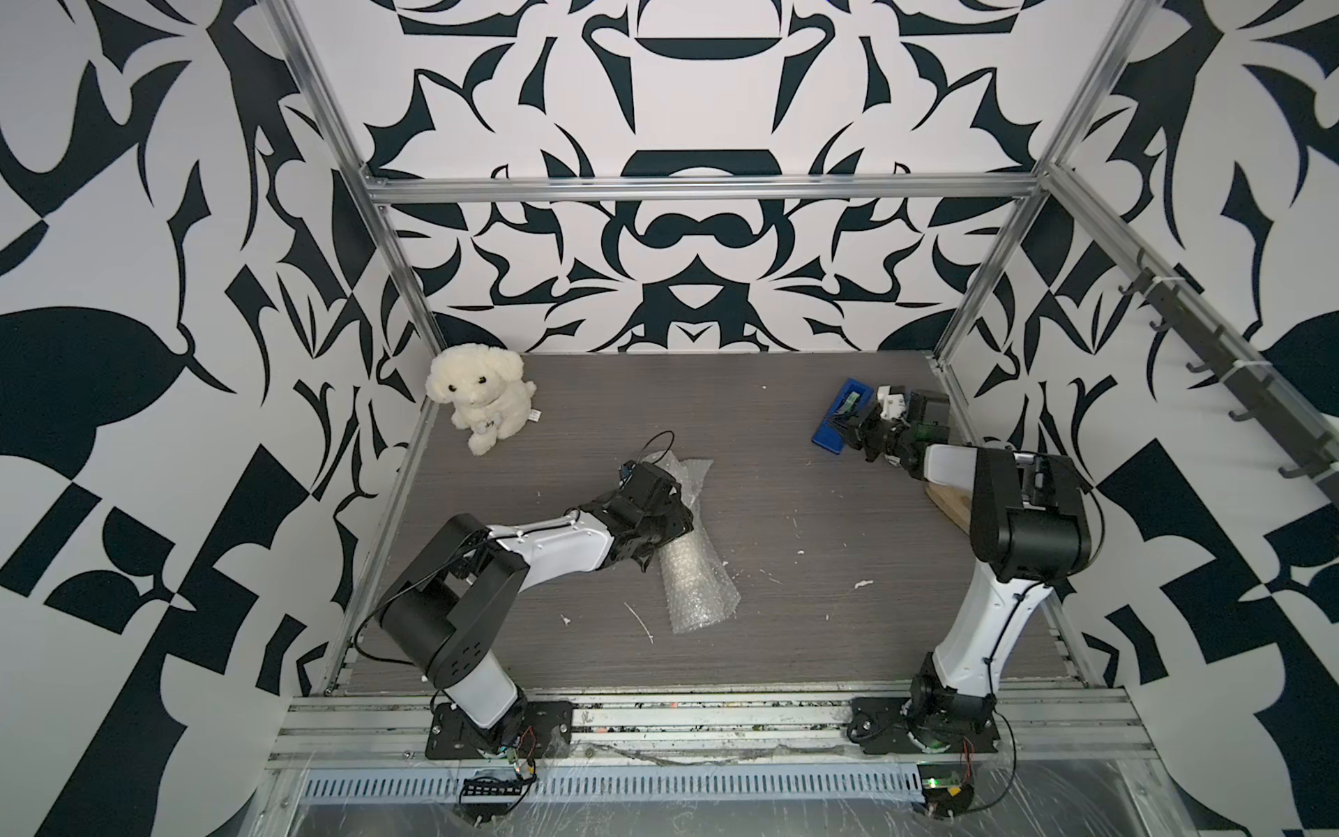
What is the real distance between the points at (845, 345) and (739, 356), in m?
0.260
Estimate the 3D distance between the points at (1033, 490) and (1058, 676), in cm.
42.3
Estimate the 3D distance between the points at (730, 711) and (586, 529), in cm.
38.8
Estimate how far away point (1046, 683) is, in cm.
81.4
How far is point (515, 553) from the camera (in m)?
0.505
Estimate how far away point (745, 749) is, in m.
0.746
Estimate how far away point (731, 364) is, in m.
1.251
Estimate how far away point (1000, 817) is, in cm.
69.5
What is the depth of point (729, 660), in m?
0.821
